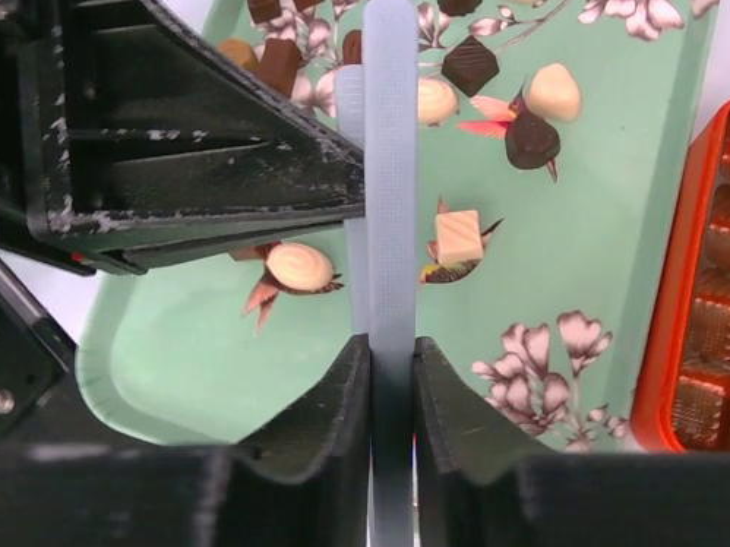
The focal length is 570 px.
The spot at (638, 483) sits 3 centimetres from the camera.
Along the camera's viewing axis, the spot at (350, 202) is 15 centimetres out.
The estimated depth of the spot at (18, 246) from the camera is 14 centimetres.
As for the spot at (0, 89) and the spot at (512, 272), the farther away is the spot at (512, 272).
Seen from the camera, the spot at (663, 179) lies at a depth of 31 centimetres.
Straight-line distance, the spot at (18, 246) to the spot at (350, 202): 8 centimetres.
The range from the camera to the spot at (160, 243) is 16 centimetres.
